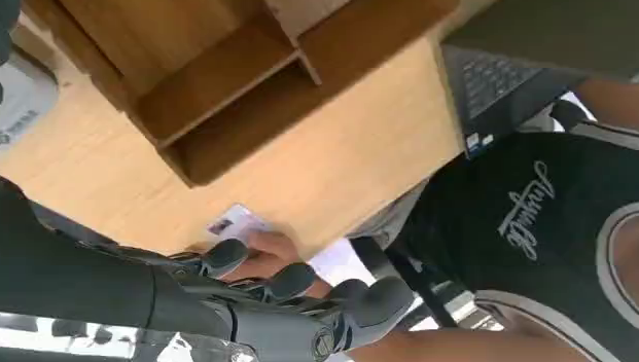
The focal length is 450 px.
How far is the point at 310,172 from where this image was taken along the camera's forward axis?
54.0 centimetres

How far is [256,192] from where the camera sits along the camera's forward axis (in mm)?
516

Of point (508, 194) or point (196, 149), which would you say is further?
point (508, 194)

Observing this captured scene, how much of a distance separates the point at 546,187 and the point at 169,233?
22.93 inches

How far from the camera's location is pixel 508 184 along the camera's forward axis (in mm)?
773

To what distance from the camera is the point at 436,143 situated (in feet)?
2.106

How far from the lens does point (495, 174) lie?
2.619 feet

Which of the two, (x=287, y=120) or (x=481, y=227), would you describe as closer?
(x=287, y=120)

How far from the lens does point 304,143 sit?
0.494 meters

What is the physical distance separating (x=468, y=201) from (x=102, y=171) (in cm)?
64.1

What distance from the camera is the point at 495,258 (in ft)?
2.516

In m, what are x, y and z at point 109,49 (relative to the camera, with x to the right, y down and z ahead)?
(-0.125, -0.078, 0.257)

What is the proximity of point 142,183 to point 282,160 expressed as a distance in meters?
0.152

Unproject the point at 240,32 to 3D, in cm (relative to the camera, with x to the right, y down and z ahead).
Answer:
(-4.9, -9.2, 27.0)

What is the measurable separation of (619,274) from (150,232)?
611 mm

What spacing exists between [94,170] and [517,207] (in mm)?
645

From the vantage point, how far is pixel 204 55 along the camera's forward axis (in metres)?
0.272

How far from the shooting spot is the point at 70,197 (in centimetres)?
38.6

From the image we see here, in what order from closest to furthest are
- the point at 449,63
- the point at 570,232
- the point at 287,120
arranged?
1. the point at 287,120
2. the point at 449,63
3. the point at 570,232

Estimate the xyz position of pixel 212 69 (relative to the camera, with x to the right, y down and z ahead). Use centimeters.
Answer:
(-6.4, -6.7, 26.1)

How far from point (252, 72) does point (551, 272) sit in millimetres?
616

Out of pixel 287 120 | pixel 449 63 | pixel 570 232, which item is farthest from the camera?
pixel 570 232

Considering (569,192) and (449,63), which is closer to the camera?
(449,63)
